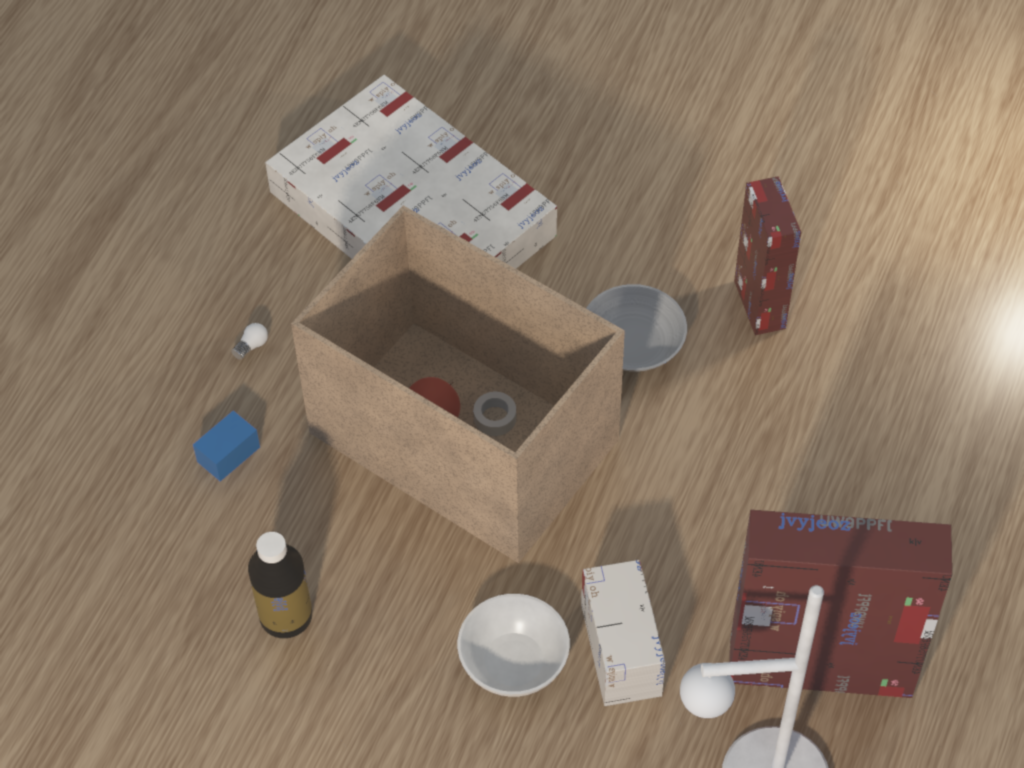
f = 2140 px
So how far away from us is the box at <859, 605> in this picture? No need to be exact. 214 cm
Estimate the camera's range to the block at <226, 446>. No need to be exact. 245 cm
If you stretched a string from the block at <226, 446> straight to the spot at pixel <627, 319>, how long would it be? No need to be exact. 51 cm
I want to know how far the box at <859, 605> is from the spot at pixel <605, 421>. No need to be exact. 40 cm
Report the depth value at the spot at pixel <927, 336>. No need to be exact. 257 cm
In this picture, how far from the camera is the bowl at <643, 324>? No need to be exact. 258 cm
